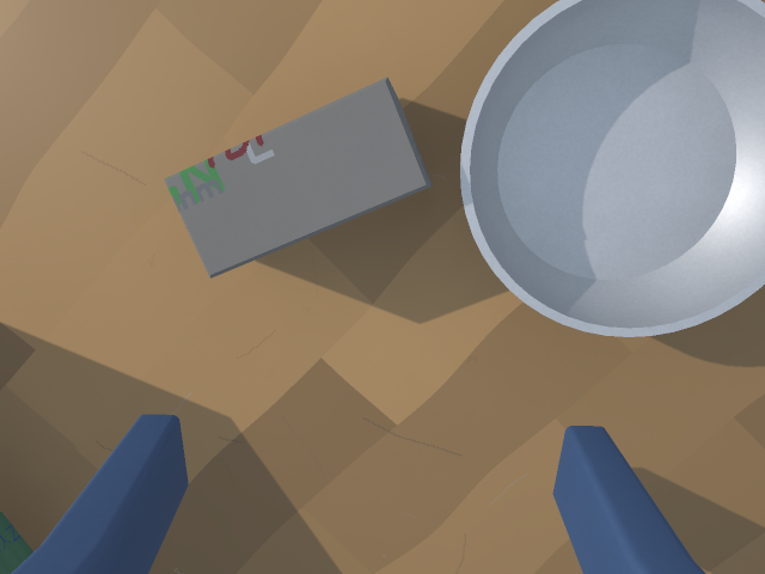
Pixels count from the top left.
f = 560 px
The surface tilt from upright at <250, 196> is 90°.
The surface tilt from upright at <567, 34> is 28°.
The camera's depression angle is 77°.
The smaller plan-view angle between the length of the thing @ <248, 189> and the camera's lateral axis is 23°.
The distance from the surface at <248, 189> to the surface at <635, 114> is 96 millimeters.
